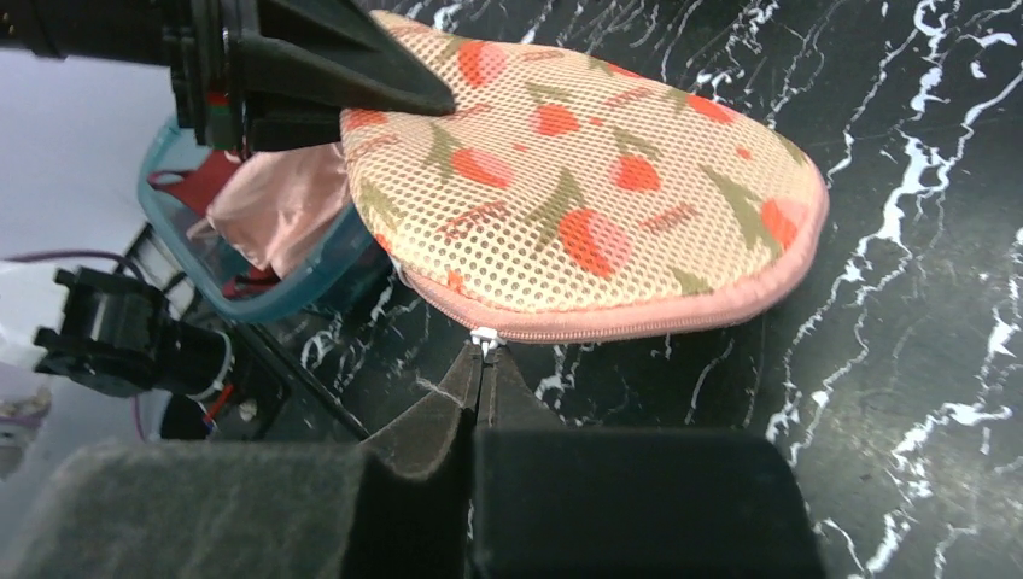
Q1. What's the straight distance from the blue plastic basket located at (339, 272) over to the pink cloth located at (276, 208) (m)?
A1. approximately 0.137 m

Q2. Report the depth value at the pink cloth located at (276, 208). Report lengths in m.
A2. approximately 0.456 m

